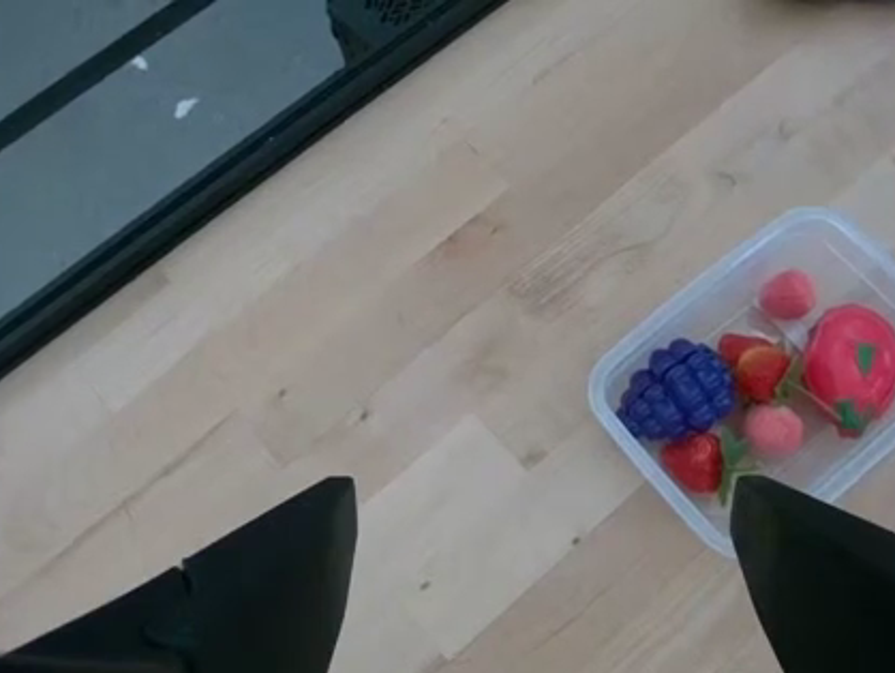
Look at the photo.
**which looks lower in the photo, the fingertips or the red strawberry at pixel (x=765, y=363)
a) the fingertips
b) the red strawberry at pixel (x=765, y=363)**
a

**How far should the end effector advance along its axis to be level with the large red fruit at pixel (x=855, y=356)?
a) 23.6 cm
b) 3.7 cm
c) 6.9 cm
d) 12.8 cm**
a

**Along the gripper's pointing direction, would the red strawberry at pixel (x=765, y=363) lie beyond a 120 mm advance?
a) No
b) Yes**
b

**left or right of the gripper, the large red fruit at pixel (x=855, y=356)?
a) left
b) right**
b

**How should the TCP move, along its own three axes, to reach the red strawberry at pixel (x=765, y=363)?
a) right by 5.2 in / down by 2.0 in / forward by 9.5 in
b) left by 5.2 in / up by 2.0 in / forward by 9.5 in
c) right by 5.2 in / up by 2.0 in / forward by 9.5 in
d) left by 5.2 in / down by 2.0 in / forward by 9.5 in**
a

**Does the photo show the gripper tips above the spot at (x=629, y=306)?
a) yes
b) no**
b

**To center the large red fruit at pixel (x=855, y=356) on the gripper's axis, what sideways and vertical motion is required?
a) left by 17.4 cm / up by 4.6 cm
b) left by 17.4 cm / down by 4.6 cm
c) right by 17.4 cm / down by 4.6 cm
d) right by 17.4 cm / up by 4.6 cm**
c

